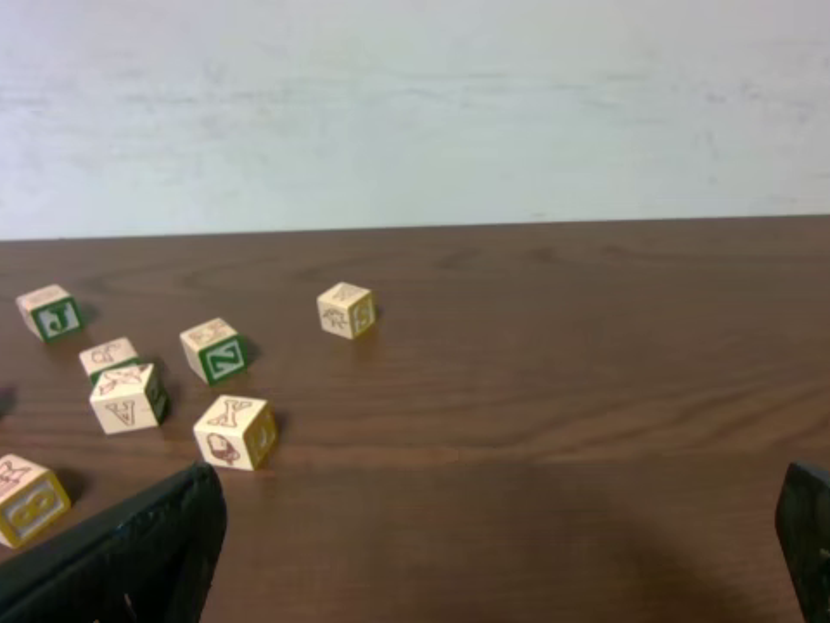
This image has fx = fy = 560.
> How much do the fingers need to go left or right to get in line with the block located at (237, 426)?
14.1 cm left.
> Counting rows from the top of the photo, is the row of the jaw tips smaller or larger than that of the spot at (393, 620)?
Smaller.
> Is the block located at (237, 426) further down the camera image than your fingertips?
No.
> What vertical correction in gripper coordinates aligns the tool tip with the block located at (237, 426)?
11.5 cm down.
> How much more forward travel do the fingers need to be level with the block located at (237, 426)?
18.0 cm.
